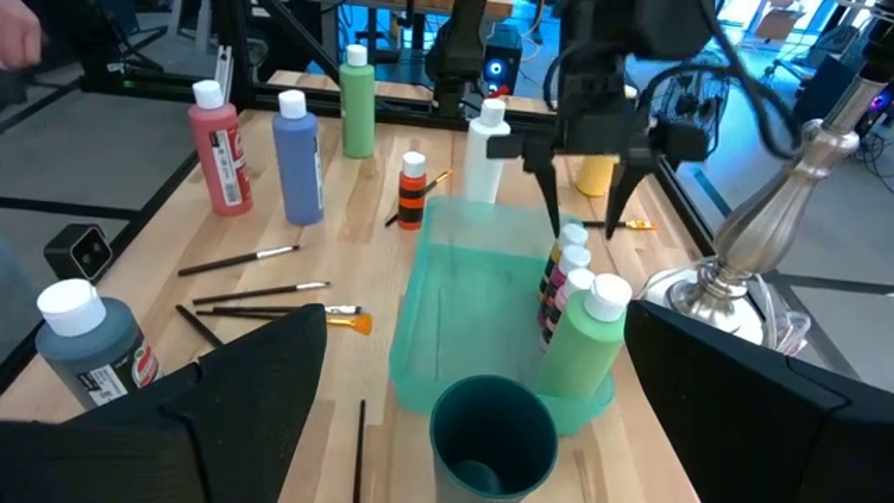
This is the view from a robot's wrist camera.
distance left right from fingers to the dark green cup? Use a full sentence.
The horizontal offset in the image from the tool tip to the dark green cup is 0.026 m right.

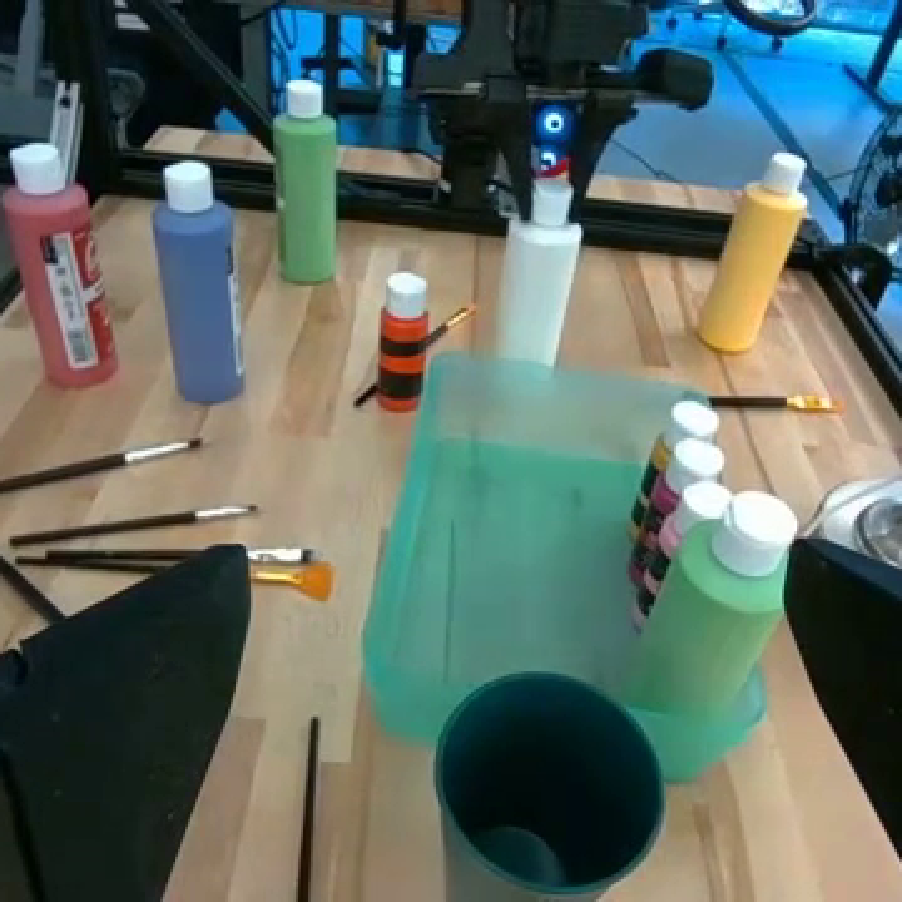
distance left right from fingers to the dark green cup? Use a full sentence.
The horizontal offset in the image from the tool tip to the dark green cup is 0.026 m right.

